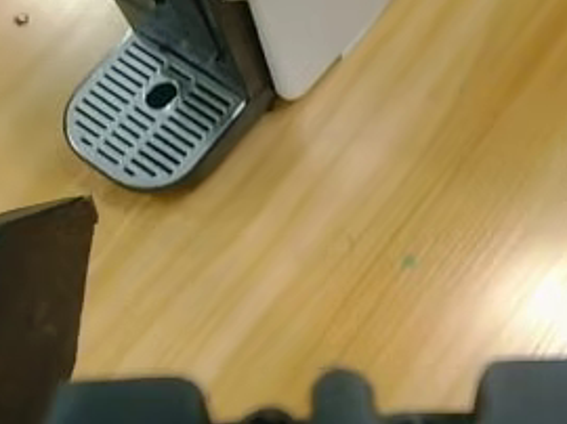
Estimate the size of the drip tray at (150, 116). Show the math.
True size ≈ 7.4 cm
Opposite edges: (109, 177), (185, 64)
Size in the image = √((185 − 109)² + (177 − 64)²) = 136 px
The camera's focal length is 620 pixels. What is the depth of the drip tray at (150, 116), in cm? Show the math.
Distance from the camera = focal length × true size / size in the image = 620 × 7.4 / 136 = 33.7 cm
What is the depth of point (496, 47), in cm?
35.8
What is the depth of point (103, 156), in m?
0.323
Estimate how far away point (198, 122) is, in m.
0.328
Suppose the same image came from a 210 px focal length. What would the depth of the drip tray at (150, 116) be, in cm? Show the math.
Distance from the camera = focal length × true size / size in the image = 210 × 7.4 / 136 = 11.4 cm
